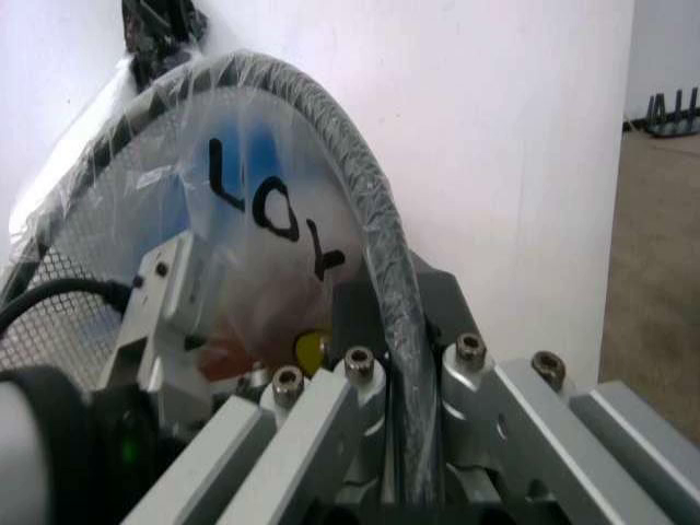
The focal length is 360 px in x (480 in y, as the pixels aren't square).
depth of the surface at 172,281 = 16.8 centimetres
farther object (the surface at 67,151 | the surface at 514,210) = the surface at 514,210
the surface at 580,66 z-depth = 39.7 centimetres
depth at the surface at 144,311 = 16.7 centimetres
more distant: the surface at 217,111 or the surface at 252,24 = the surface at 252,24
